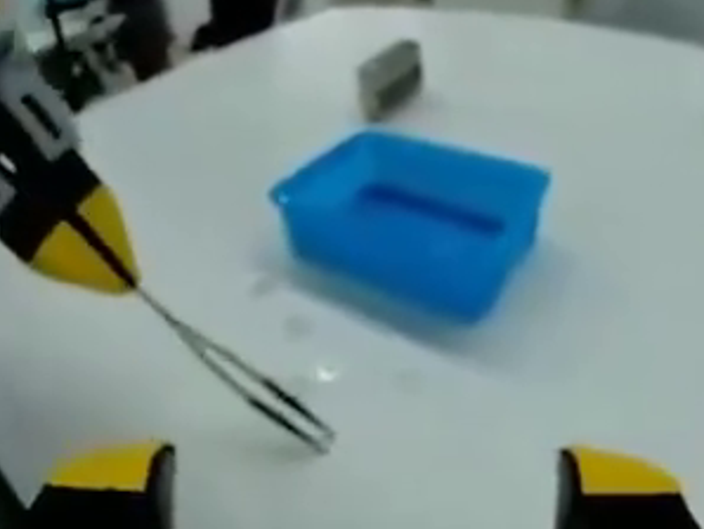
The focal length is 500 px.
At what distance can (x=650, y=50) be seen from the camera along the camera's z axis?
2.389ft

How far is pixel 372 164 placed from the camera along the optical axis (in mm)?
418

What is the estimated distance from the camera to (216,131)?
0.590 m

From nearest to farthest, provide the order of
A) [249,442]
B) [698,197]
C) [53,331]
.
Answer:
[249,442] < [53,331] < [698,197]

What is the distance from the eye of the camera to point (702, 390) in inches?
9.09

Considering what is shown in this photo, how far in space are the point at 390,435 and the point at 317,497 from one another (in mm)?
50

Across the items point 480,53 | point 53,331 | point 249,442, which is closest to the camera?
point 249,442

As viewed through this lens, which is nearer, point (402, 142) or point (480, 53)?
point (402, 142)

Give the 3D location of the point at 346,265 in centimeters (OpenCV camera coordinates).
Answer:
(-0.4, 0.1, 34.4)

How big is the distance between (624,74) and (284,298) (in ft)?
2.061

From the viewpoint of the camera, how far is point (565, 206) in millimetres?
386

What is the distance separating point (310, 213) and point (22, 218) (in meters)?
0.193

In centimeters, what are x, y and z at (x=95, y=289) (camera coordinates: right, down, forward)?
(-10.9, 1.3, 19.4)

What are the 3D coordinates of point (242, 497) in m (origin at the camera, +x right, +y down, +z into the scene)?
(-0.054, 0.116, 0.224)

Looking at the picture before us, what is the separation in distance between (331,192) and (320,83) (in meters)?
0.358

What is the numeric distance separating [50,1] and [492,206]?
181.6cm

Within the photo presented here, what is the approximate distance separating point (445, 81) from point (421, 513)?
1.888 ft

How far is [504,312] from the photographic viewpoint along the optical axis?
0.305 meters

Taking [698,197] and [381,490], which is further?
[698,197]

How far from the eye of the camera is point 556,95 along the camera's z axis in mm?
579

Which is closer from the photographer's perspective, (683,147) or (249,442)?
(249,442)

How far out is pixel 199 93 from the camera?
723 mm

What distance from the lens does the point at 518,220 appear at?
0.947 feet
